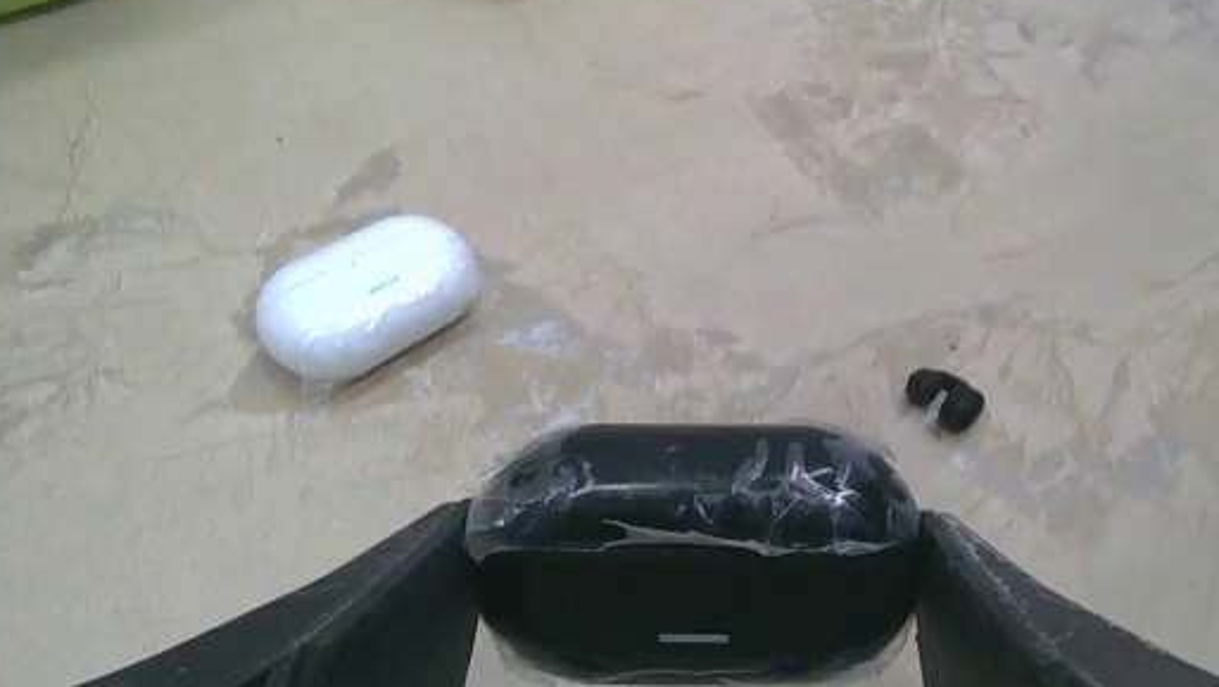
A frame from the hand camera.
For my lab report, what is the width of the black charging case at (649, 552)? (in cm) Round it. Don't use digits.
four centimetres
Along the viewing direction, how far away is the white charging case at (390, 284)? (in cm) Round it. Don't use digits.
twenty-seven centimetres
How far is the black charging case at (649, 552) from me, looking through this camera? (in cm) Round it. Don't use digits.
thirteen centimetres
